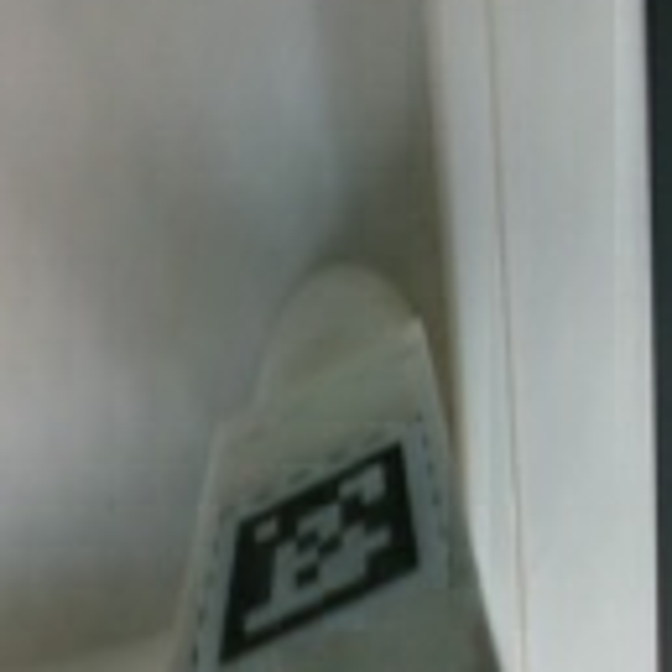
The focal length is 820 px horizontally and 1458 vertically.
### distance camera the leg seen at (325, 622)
Depth: 79 millimeters.

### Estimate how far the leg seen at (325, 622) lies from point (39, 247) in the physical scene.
86 millimeters or so.

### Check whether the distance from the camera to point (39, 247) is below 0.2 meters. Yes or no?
yes

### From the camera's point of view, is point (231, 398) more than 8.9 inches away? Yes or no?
no

